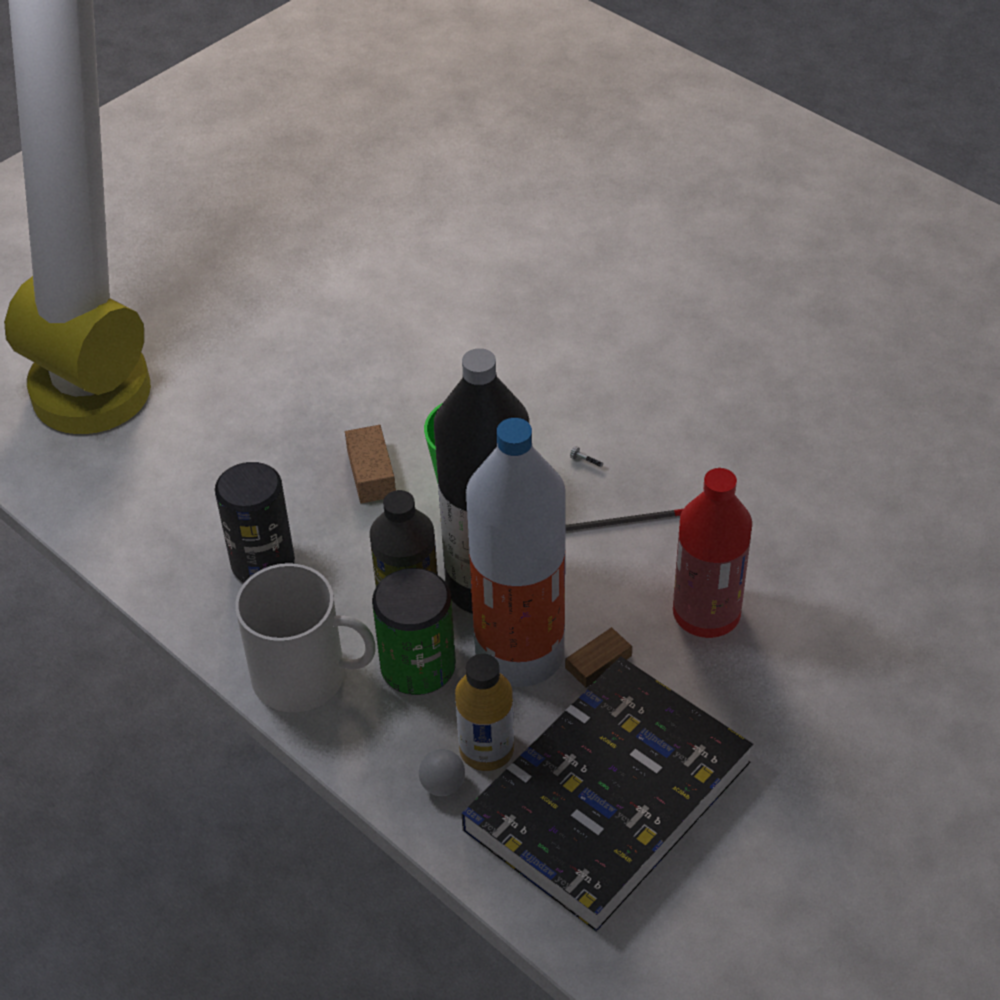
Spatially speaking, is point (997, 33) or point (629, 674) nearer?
point (629, 674)

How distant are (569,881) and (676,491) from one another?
497mm

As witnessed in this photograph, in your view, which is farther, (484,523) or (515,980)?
(515,980)

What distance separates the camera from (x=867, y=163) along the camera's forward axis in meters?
2.23

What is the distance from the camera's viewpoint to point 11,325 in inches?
74.52

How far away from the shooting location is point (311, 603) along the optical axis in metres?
1.70

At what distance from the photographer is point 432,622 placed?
162.4 centimetres

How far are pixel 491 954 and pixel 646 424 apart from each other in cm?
95.9

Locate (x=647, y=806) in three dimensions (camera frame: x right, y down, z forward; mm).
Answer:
(132, 274, 1577)

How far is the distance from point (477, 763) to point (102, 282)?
0.66m

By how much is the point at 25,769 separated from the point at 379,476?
1183 millimetres

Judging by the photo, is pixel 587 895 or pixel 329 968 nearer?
pixel 587 895

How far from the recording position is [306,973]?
2.52 meters

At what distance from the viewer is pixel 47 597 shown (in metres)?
2.98

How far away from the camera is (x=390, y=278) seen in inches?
82.92

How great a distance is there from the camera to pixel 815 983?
1.49 metres

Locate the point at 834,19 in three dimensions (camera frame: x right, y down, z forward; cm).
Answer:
(77.2, -110.8, 407.2)
